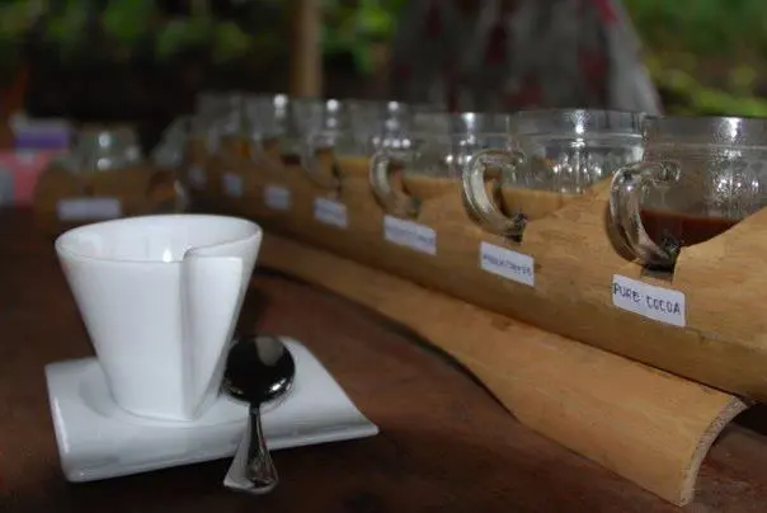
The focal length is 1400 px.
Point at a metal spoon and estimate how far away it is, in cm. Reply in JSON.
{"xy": [255, 387], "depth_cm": 60.8}
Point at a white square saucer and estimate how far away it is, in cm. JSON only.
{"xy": [193, 441], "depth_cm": 56.9}
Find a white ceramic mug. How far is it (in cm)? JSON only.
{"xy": [160, 304], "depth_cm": 56.0}
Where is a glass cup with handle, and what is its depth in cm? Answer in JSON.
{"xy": [547, 164], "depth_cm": 64.2}
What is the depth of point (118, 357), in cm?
58.2
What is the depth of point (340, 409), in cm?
60.2
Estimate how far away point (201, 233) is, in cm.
63.0
